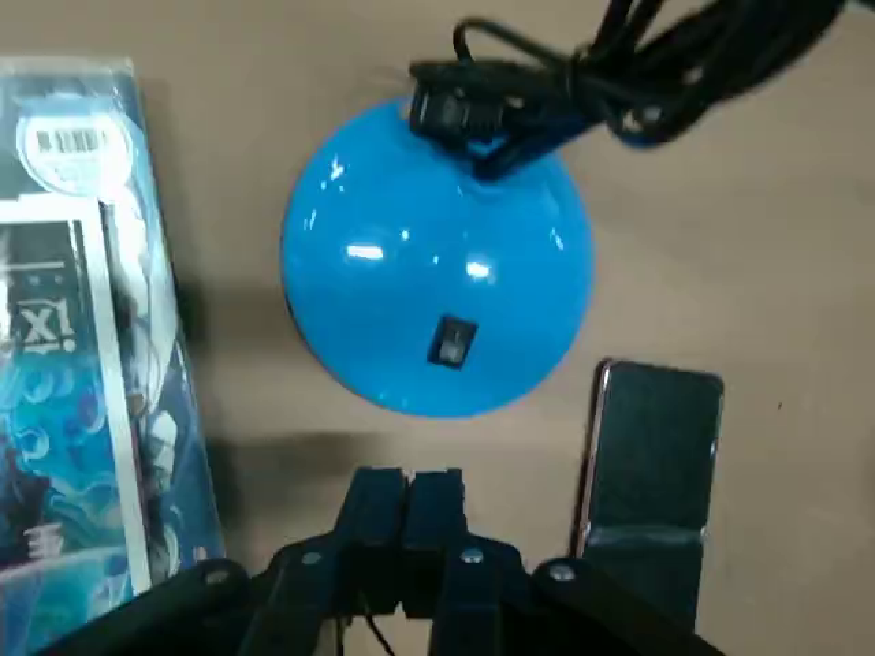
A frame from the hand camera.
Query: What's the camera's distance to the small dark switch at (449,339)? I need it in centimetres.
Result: 19.9 centimetres.
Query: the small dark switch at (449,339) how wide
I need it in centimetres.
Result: 1.5 centimetres.
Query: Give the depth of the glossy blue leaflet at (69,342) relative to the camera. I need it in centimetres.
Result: 18.0 centimetres.
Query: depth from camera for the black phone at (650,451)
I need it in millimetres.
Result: 261 millimetres.
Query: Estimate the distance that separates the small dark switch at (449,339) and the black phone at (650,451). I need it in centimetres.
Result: 13.1 centimetres.
